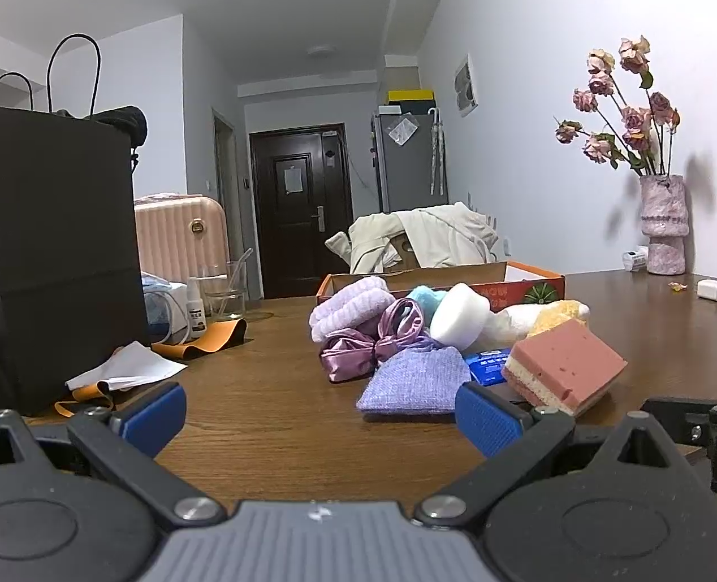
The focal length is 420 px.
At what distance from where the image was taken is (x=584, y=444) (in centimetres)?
8.4

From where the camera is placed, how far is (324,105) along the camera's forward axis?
4.786 m

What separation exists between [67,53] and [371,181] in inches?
142.05

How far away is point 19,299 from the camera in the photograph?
31.5 centimetres

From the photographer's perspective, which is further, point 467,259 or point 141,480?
point 467,259

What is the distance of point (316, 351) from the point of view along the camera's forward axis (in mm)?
527

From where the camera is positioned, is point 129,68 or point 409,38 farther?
point 409,38

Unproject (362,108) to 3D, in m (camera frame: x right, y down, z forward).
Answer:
(0.073, -2.210, 4.800)

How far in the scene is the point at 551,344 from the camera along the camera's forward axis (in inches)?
11.98

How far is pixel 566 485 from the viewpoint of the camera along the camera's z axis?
0.201 feet

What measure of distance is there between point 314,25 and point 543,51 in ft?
8.288

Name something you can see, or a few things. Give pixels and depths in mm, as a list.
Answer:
- table (267, 413): 351 mm

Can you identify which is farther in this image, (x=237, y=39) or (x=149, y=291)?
(x=237, y=39)

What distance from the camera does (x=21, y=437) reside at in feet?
0.213

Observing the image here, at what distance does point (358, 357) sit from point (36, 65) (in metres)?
3.833

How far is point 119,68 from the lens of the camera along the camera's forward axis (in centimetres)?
259.2

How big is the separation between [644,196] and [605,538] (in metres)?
1.073

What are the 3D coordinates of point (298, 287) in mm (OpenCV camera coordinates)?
(-729, -38, 5105)
